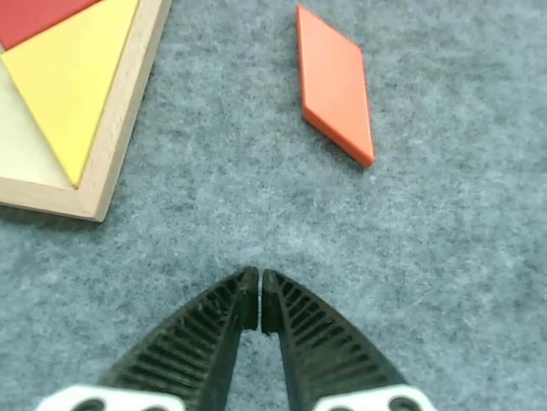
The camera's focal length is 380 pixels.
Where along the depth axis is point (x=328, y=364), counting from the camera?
3.4 inches
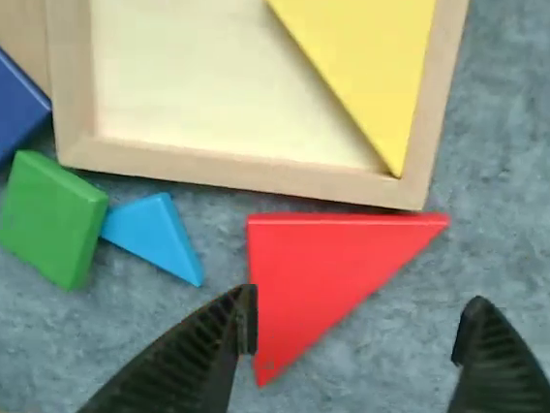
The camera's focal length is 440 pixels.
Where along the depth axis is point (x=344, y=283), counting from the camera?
5.8 inches
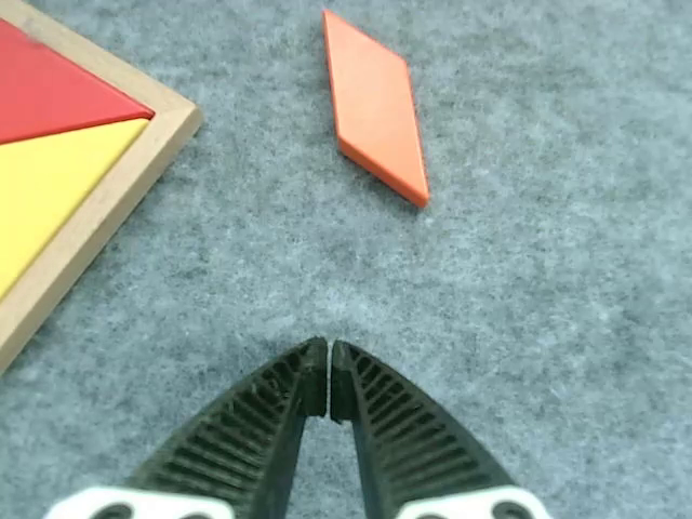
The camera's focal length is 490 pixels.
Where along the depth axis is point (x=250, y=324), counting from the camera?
5.7 inches
